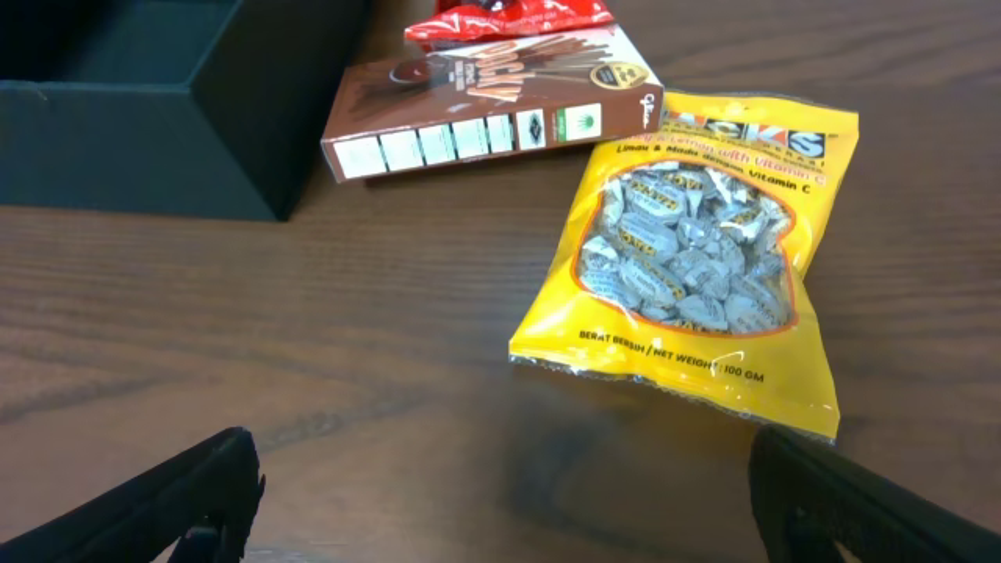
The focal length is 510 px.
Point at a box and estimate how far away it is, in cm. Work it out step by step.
Position in the image: (502, 99)
Edge pixels: (328, 126), (654, 75)
Size in the image = sqrt((654 - 328)**2 + (126 - 75)**2) = 330 px
Physical size ~ 14.3 cm
Depth = focal length * physical size / size in the image = 510 * 14.3 / 330 = 22.1 cm
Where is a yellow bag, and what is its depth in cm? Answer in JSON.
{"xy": [673, 307], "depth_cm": 17.9}
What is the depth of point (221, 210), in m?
0.237
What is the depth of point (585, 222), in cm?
20.7
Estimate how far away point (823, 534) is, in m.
0.079
